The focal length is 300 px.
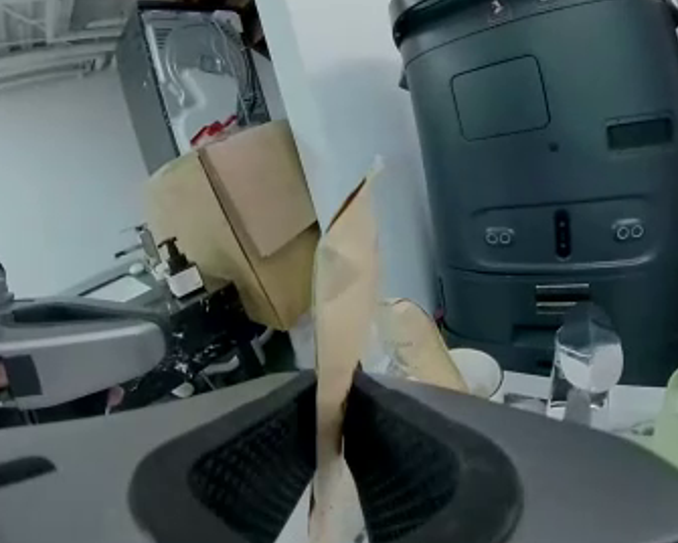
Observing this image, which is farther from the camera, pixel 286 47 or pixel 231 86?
pixel 231 86

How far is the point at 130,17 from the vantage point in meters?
0.928

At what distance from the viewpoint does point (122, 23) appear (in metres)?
1.618

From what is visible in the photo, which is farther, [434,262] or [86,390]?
[434,262]

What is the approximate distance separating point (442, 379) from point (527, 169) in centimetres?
40.6

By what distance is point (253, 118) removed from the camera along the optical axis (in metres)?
1.362

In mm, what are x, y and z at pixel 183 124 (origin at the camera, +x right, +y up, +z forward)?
(-682, 616, 1131)

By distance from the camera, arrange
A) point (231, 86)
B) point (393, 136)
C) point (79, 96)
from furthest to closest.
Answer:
point (79, 96)
point (231, 86)
point (393, 136)

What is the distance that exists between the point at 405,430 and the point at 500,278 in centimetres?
59.1

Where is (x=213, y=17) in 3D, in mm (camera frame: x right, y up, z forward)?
(-636, 1241, 1128)

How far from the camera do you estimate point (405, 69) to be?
1.770ft

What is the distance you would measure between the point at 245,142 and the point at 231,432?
0.613m

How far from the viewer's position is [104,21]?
4.927 ft

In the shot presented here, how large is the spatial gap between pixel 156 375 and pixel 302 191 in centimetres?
51.1

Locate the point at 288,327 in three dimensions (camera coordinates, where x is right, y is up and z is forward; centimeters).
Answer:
(-12.4, -14.0, 75.9)

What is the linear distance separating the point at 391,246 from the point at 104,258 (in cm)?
284.1

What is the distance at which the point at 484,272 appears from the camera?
597 millimetres

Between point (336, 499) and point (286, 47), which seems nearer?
point (336, 499)

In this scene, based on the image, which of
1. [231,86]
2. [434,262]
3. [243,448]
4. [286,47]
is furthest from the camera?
[231,86]

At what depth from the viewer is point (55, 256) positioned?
6.970ft

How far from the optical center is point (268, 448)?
0.263ft

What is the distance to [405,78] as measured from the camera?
58.0 centimetres

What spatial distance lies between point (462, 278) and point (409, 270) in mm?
228
